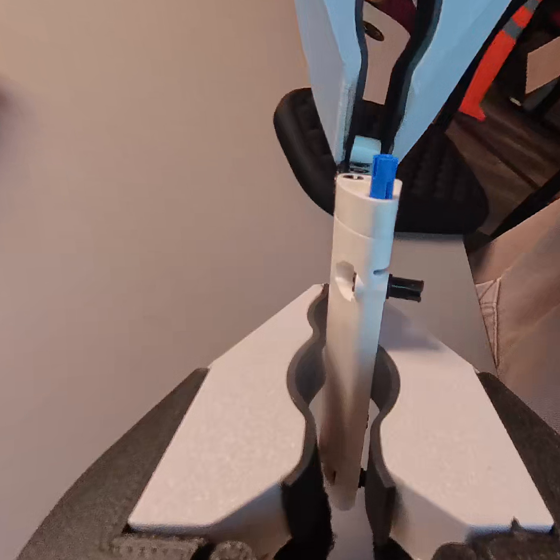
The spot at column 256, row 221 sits 0.258 m from the camera.
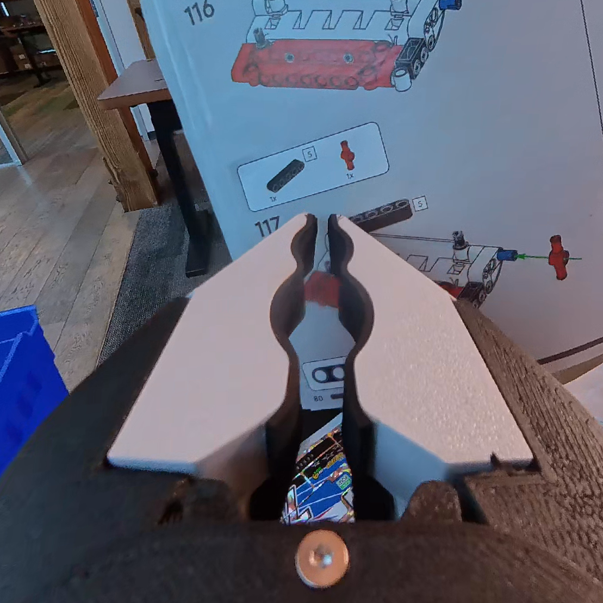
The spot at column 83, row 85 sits 2.008 m from the camera.
